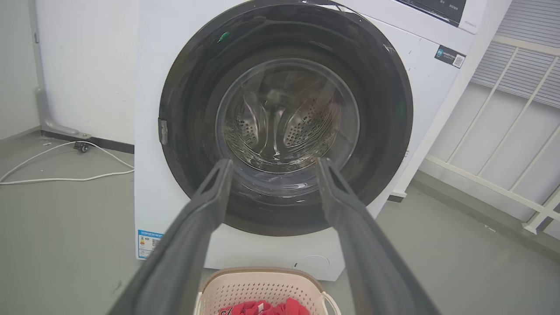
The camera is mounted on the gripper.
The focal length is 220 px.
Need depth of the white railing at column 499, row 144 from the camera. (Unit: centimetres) 136.8
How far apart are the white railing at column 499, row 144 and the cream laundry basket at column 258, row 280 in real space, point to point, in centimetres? 178.3
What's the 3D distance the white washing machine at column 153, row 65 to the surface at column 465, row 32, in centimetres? 58.8
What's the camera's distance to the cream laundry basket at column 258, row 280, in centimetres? 53.9
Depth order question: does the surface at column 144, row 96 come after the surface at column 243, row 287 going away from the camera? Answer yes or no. No
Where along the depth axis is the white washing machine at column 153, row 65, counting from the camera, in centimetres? 37.9
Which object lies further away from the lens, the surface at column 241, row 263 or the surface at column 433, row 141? surface at column 433, row 141
